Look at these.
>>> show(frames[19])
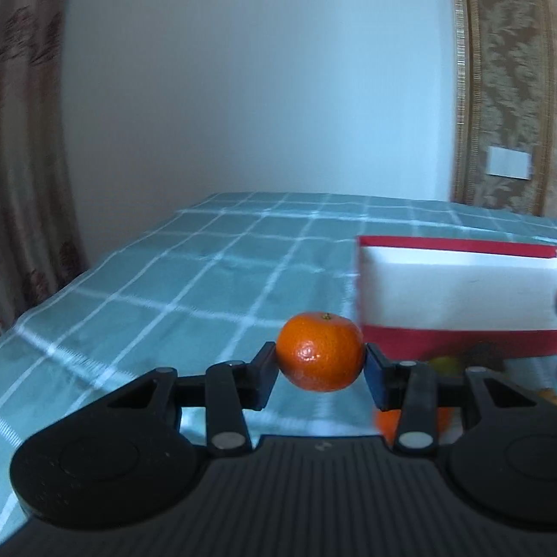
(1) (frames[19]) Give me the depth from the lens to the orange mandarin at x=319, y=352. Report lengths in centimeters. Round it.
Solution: 13 cm
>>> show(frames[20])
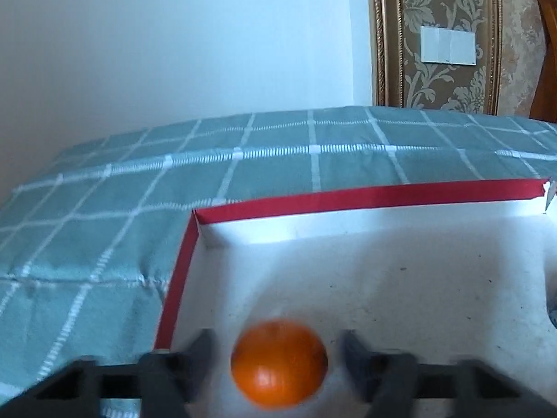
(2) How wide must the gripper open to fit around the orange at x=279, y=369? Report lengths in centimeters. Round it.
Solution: 4 cm
